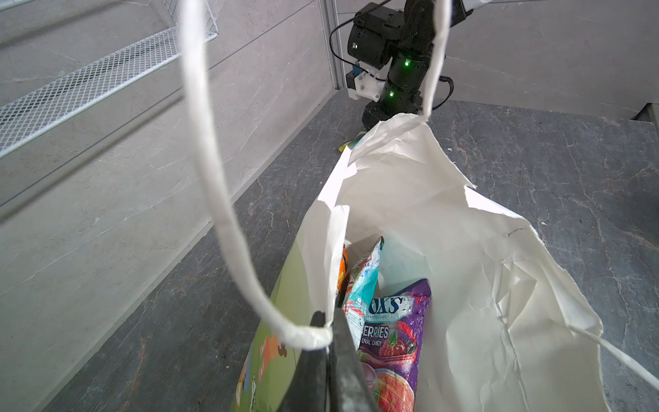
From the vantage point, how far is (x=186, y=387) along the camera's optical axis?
32.1 centimetres

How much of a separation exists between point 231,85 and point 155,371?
48.7cm

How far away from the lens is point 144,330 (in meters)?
0.383

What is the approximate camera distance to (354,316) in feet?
0.692

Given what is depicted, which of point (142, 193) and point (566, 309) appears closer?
point (566, 309)

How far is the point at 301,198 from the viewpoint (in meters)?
0.495

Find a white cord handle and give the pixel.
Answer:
[206,142]

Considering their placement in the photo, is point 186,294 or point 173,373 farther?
point 186,294

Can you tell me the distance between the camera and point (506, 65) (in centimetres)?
55.1

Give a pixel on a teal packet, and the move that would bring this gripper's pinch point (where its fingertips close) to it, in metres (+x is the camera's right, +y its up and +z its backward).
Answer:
(363, 282), offset (0.035, -0.028, -0.131)

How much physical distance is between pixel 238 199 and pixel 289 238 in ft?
0.575

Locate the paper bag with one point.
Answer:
(464, 268)

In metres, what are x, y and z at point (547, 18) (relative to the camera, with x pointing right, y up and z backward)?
(0.444, 0.336, -0.468)

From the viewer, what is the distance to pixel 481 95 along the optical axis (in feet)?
2.041

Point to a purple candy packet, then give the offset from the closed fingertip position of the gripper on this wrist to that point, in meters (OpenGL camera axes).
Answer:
[396, 339], offset (0.067, -0.082, -0.133)

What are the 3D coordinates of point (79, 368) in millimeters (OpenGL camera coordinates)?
(-397, -257, -366)

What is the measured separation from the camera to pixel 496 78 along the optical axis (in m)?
0.580

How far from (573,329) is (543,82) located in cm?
58.8

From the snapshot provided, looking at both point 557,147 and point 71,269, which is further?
point 557,147

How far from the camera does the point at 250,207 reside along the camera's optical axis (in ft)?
1.670
